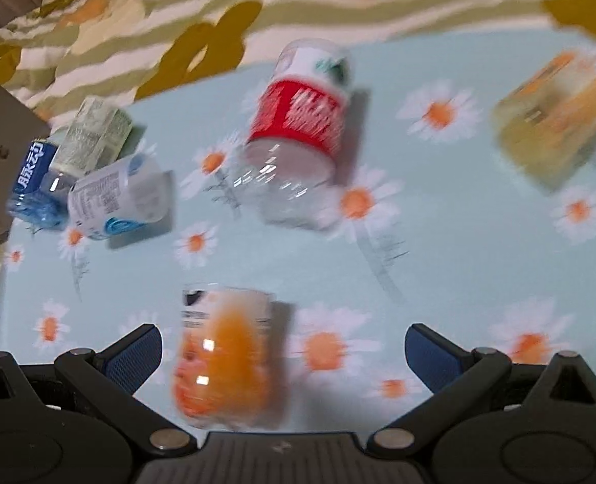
Length of the straight line joining the red-label bottle seen at x=301, y=127 and the orange cup seen at x=223, y=358?
14.4 cm
Does the orange cup seen at x=223, y=358 lie beyond 29 cm of the camera?
no
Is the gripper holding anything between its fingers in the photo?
No, the gripper's fingers are open and not holding anything.
Which is farther from the spot the photo was taken from, the yellow cup seen at x=553, y=120 or the surface at x=570, y=27?
the surface at x=570, y=27
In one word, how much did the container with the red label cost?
Unknown
The surface at x=457, y=49 or the surface at x=265, y=126, farther from camera?
the surface at x=457, y=49
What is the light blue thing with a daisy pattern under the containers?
A floral cloth
